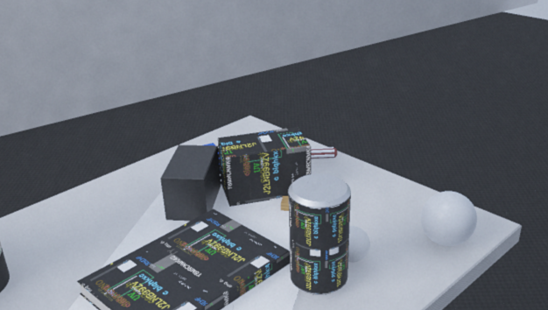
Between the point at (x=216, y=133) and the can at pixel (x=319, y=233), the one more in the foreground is the can at pixel (x=319, y=233).
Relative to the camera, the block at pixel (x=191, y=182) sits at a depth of 79.3 centimeters.
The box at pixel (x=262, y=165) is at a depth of 83.5 centimeters.
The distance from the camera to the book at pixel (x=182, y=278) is 68.6 centimeters.
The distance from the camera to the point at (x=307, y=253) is 65.6 centimeters.
